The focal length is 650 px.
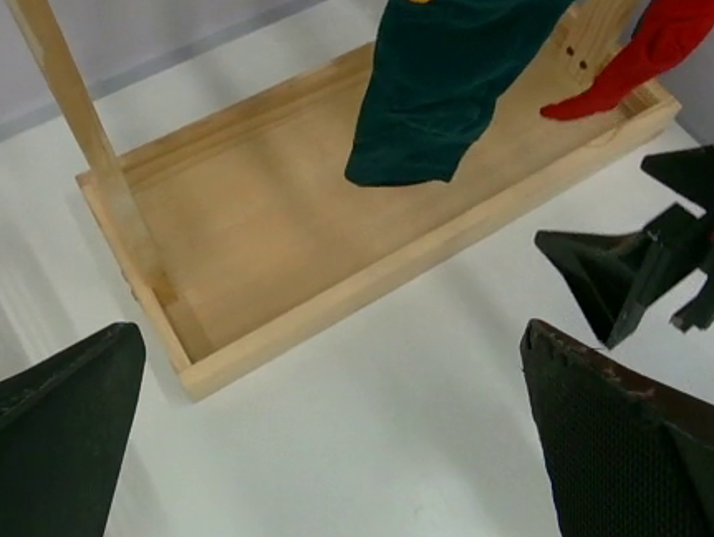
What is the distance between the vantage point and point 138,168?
615 mm

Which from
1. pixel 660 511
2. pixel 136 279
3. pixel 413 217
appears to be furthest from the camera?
pixel 413 217

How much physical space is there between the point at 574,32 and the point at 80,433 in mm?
722

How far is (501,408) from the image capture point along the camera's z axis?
58.2 centimetres

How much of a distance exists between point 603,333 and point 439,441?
0.241 m

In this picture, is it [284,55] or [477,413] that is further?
[284,55]

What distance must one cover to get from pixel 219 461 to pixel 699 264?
1.304 ft

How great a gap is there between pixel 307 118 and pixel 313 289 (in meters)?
0.200

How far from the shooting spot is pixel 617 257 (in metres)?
0.327

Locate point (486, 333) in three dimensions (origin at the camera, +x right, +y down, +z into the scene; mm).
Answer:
(120, 61, 611)

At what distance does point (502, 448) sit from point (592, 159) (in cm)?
29.7

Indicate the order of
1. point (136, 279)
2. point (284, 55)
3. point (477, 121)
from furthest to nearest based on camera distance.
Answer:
point (284, 55), point (136, 279), point (477, 121)

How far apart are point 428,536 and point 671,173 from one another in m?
0.332

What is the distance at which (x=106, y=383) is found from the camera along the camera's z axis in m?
0.125

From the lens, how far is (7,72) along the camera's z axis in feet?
2.098

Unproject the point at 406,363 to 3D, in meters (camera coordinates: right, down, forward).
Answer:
(0.044, 0.086, 0.593)

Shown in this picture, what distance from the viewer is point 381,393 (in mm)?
580

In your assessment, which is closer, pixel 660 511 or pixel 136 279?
pixel 660 511

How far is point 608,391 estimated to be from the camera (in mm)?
103

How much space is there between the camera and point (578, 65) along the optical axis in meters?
0.728

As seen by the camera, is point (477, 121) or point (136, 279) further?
point (136, 279)

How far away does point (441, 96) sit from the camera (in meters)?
0.341

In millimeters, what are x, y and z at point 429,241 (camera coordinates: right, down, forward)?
(65, -25, 591)
